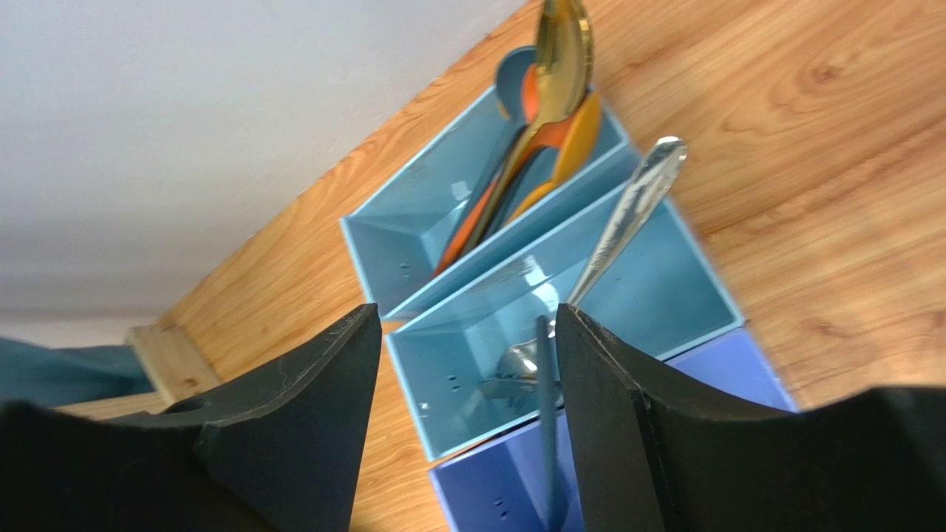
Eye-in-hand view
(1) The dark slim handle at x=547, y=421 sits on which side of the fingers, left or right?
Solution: right
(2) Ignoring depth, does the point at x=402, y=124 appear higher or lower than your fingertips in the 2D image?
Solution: higher
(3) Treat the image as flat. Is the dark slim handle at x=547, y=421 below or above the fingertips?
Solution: below
